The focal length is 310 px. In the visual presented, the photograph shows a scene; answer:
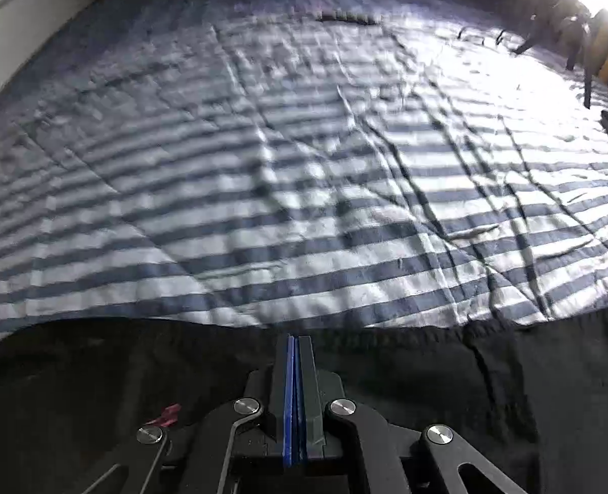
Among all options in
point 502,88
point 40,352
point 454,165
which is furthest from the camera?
point 502,88

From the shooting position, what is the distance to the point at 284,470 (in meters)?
0.06

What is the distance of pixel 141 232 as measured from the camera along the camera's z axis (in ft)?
0.59

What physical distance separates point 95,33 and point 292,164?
1.872ft

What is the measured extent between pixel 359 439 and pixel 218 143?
20.8 cm

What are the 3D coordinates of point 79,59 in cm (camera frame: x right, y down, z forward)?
(-35.8, -31.2, 33.3)

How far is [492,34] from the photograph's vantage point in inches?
14.23

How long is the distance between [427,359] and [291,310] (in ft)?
0.25

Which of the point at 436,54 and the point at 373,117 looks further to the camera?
the point at 436,54

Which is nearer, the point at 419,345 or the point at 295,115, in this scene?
the point at 419,345

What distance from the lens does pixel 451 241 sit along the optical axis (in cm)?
17.6

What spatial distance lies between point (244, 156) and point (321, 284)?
106mm

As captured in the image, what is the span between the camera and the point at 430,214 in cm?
18.5

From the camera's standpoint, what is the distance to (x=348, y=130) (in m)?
0.22

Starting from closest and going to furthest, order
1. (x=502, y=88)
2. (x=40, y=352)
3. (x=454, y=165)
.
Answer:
(x=40, y=352) → (x=454, y=165) → (x=502, y=88)

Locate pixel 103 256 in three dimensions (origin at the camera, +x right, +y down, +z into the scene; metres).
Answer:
(-0.129, 0.005, 0.171)

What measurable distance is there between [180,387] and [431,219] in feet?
0.57

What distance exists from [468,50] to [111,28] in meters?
0.61

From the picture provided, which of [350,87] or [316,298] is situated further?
[350,87]

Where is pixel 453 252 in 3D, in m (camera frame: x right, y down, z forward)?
(0.090, 0.003, 0.173)

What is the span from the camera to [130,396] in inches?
4.99

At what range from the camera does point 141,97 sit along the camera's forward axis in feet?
0.82

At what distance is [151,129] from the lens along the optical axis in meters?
0.23
